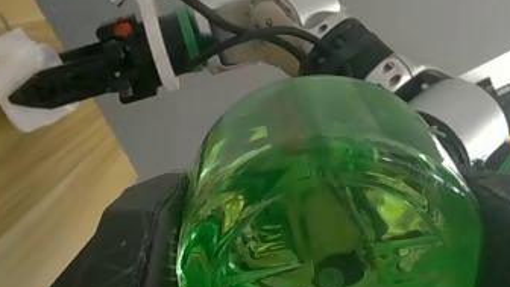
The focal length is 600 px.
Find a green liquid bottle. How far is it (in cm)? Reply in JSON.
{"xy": [331, 236], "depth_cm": 8.3}
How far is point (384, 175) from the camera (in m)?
0.080
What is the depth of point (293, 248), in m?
0.083
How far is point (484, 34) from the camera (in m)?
0.813
